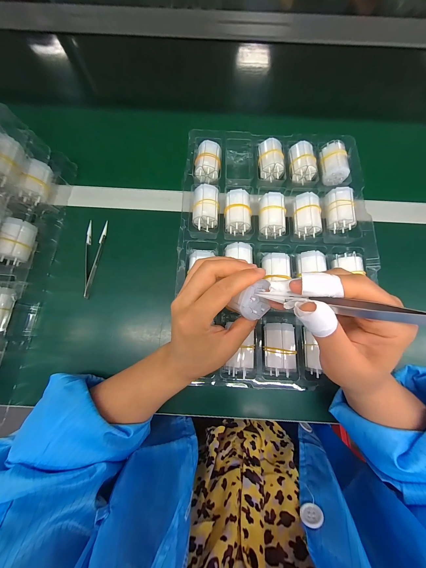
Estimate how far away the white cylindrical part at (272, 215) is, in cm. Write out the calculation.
Opposite edges: (272, 192), (272, 237)
True size across the line of sight ~ 7.0 cm
Size in pixels = 237 - 192 = 45 px
Focal length ~ 210 px
Distance from the camera = focal length * true size / size in pixels = 210 * 7.0 / 45 = 32.7 cm
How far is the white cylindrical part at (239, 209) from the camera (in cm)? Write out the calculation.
Opposite edges: (238, 188), (238, 234)
True size across the line of sight ~ 7.1 cm
Size in pixels = 234 - 188 = 46 px
Distance from the camera = focal length * true size / size in pixels = 210 * 7.1 / 46 = 32.4 cm
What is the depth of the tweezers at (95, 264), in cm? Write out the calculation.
Opposite edges: (107, 220), (84, 298)
True size across the line of sight ~ 12.3 cm
Size in pixels = sqrt((107 - 84)**2 + (298 - 220)**2) = 81 px
Distance from the camera = focal length * true size / size in pixels = 210 * 12.3 / 81 = 31.9 cm
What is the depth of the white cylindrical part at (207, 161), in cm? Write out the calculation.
Opposite edges: (208, 139), (207, 183)
True size across the line of sight ~ 7.4 cm
Size in pixels = sqrt((208 - 207)**2 + (183 - 139)**2) = 44 px
Distance from the camera = focal length * true size / size in pixels = 210 * 7.4 / 44 = 35.3 cm
